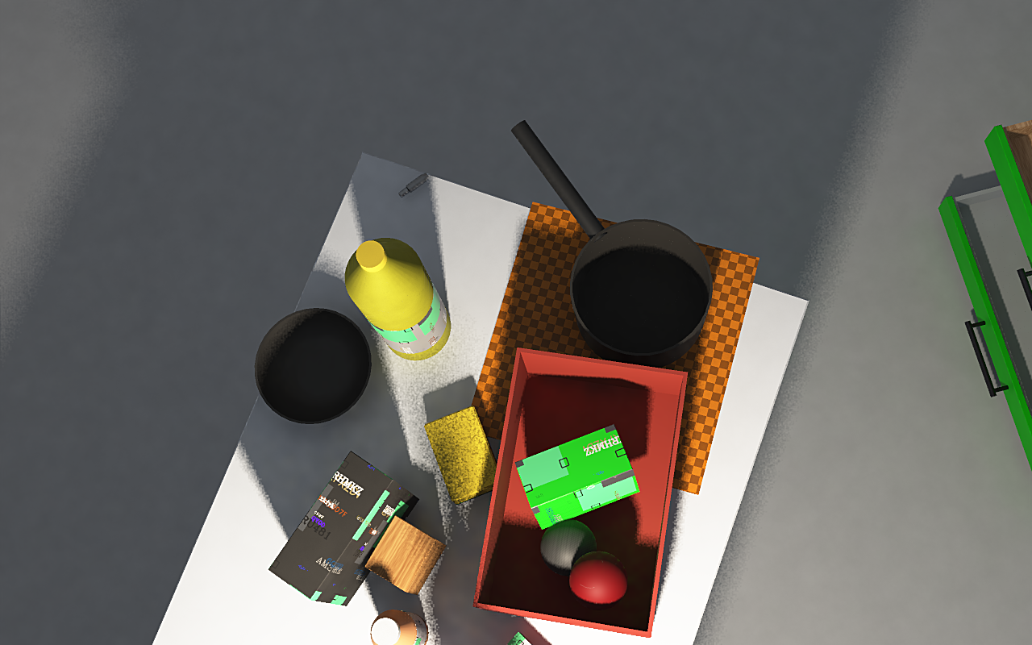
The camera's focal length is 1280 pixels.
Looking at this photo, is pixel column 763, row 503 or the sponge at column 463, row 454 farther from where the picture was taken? pixel column 763, row 503
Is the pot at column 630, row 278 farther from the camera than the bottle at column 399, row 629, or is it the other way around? pot
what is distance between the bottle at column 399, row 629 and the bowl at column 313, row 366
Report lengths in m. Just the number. 0.39
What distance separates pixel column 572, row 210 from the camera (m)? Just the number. 1.55
